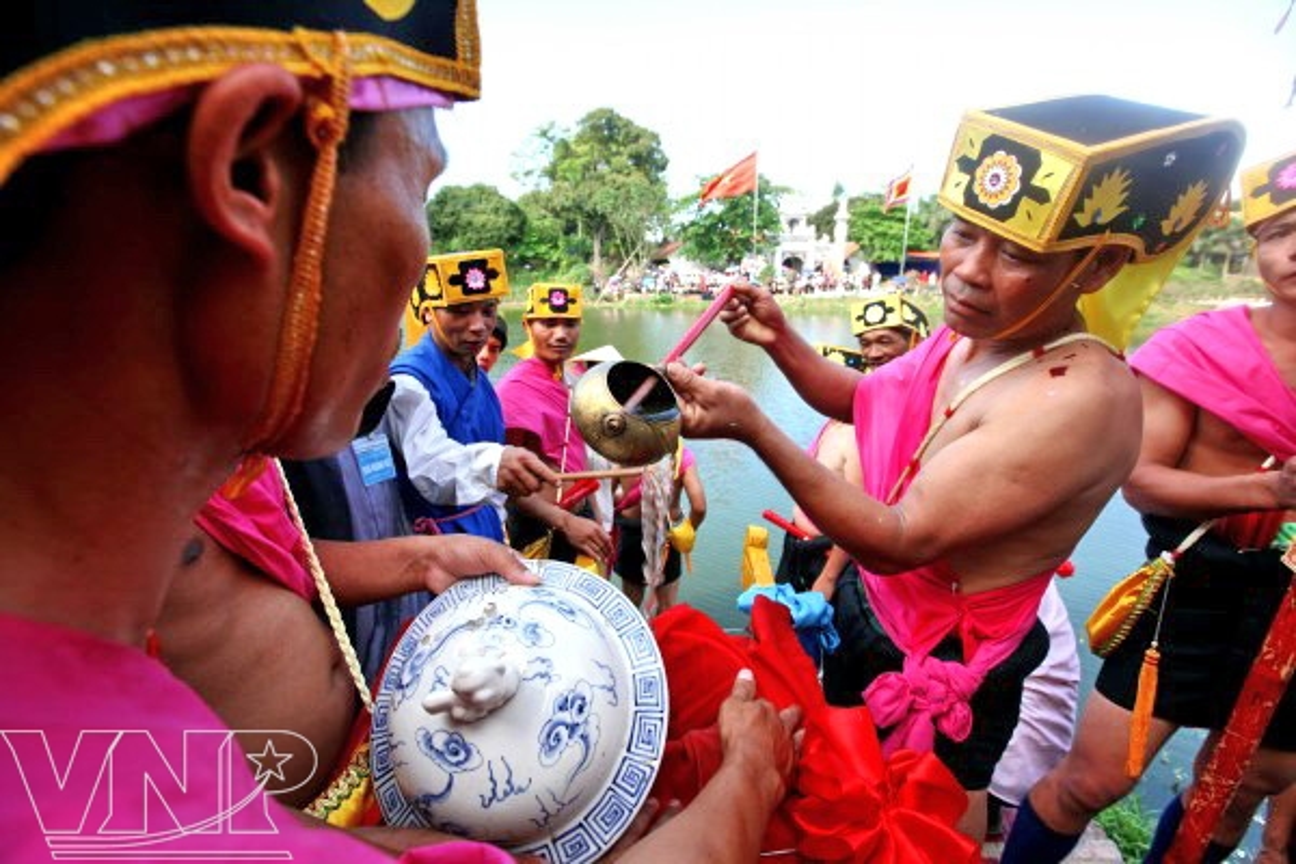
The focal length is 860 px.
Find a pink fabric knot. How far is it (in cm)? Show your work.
Position in the image: (923, 703)
Edges: (873, 718), (979, 683)
Size in pixels = √((979 − 873)² + (718 − 683)²) = 112 px
Actual size ≈ 14.0 cm
Depth = focal length × actual size ÷ size in pixels = 860 × 14.0 ÷ 112 = 107.5 cm
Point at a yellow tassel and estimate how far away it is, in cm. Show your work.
Position in the image: (1143, 713)
Edges: (1132, 776), (1152, 646)
Size in pixels = √((1152 − 1132)² + (776 − 646)²) = 132 px
Actual size ≈ 19.8 cm
Depth = focal length × actual size ÷ size in pixels = 860 × 19.8 ÷ 132 = 129.0 cm
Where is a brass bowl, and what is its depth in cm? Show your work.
Position in the image: (621, 422)
Edges: (582, 376), (675, 450)
Size in pixels = √((675 − 582)² + (450 − 376)²) = 119 px
Actual size ≈ 13.8 cm
Depth = focal length × actual size ÷ size in pixels = 860 × 13.8 ÷ 119 = 99.7 cm
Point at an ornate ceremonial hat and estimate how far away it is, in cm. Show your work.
Position in the image: (1096, 186)
Edges: (947, 167), (1217, 204)
Size in pixels = √((1217 − 947)² + (204 − 167)²) = 273 px
Actual size ≈ 32.8 cm
Depth = focal length × actual size ÷ size in pixels = 860 × 32.8 ÷ 273 = 103.3 cm
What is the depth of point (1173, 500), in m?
1.317
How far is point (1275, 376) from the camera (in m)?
1.303
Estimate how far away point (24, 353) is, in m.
0.452
